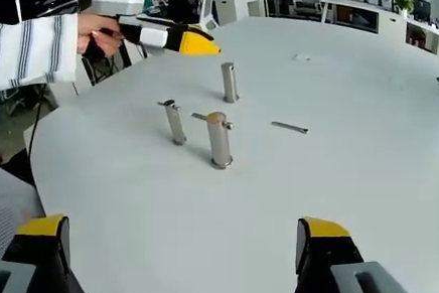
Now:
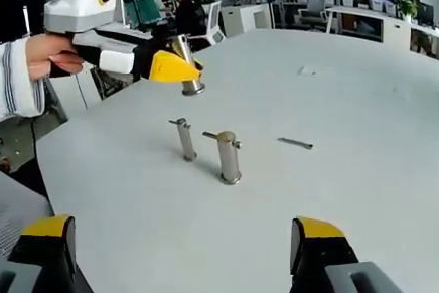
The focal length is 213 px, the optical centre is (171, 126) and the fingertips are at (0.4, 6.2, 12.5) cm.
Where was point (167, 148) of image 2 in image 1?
[156, 131]
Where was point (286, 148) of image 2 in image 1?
[280, 132]
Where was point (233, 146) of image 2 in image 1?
[223, 127]
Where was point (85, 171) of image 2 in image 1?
[74, 157]
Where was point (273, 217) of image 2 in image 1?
[266, 204]
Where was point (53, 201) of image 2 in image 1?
[40, 190]
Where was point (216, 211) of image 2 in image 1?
[207, 197]
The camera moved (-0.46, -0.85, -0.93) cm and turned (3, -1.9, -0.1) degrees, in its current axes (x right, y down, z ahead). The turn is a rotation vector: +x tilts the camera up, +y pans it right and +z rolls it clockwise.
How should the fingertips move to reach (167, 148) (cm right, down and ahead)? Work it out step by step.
Match in image 1: (156, 131)
Lens distortion: small
Without the rotation = (156, 131) rotated by (-3, 1.9, 0.1) degrees = (163, 142)
Shift in y = 142 - 148 = -6 px, too small to triangulate
Depth by eye: about 33.6 cm
Right of the camera = (x - centre x) * depth / focal length = (167 - 171) * 33.6 / 213 = -0.6 cm
Down from the camera = (y - centre y) * depth / focal length = (148 - 126) * 33.6 / 213 = 3.5 cm
Offset = (right, down, depth) - fingertips = (-0.6, 3.5, 33.6) - (0.4, 6.2, 12.5) = (-1.0, -2.7, 21.1) cm
Between the fingers? no
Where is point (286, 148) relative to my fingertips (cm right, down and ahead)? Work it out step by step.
Match in image 1: (280, 132)
Lens distortion: too large to triangulate
Depth by eye: about 26.2 cm
Right of the camera: about 15.8 cm
Down from the camera: about 3.0 cm
Offset = (right, down, depth) - fingertips = (15.8, 3.0, 26.2) - (0.4, 6.2, 12.5) = (15.4, -3.2, 13.7) cm
Between the fingers? no
